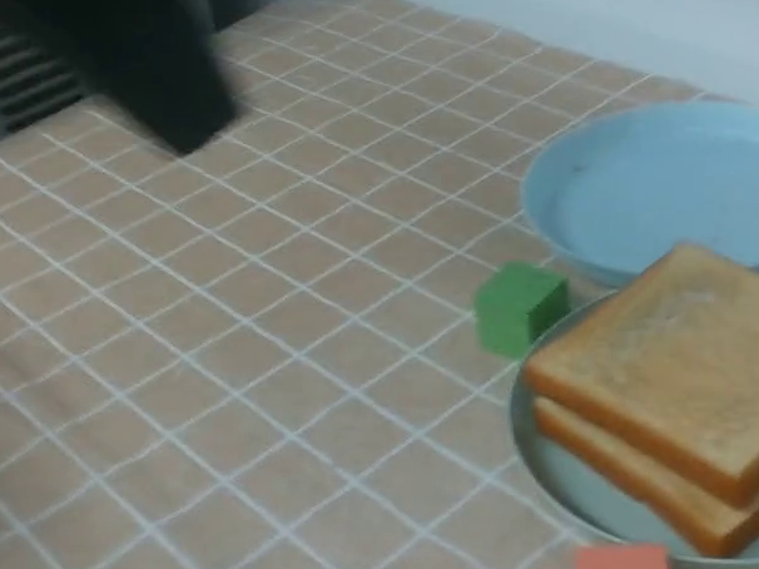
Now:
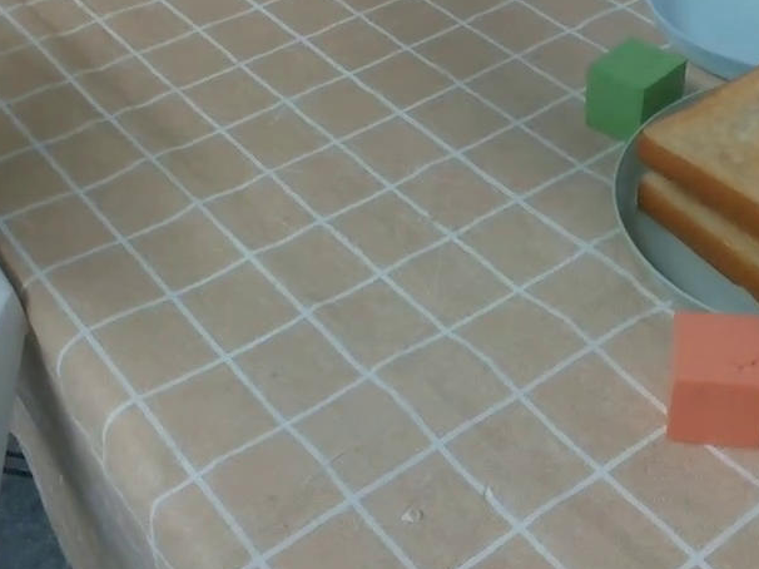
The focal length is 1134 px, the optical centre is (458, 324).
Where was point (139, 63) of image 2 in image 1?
[38, 334]
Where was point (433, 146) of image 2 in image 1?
[333, 386]
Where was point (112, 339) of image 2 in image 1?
out of view
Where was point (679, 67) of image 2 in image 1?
[560, 285]
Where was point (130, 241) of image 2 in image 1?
[29, 527]
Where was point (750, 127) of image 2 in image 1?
[628, 344]
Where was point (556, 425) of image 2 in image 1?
out of view
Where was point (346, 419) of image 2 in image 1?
out of view
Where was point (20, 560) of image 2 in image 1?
out of view
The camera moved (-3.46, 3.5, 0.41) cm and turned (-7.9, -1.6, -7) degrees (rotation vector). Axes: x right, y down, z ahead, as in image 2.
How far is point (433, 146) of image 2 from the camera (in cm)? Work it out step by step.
Match in image 1: (333, 386)
Lens distortion: small
Without the rotation = (333, 386) rotated by (7.9, 1.6, 7) degrees = (368, 216)
Shift in y = 216 - 146 = 70 px
Pixels from centre = 216 - 324 = -108 px
Depth = (focal length * move down - pixels from centre * move ahead) / shift = (1134 * 3.5 - (-108) * 0.41) / 70 = (3969 - (-44.28)) / 70 = 4013.28 / 70 = 57.3 cm
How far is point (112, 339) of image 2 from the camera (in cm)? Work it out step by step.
Match in image 1: out of view, so can't triangulate
Estimated depth ~ 48.2 cm
